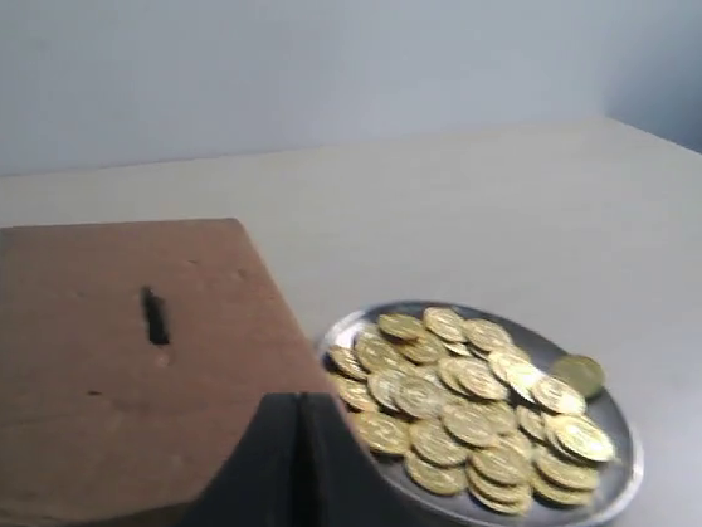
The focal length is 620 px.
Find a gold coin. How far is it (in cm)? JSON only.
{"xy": [440, 481], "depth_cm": 35.2}
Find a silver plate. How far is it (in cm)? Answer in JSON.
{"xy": [622, 477], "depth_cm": 36.5}
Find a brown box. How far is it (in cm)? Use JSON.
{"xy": [111, 427], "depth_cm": 22.4}
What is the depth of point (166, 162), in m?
0.699
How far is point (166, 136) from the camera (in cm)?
68.3
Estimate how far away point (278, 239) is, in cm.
57.9
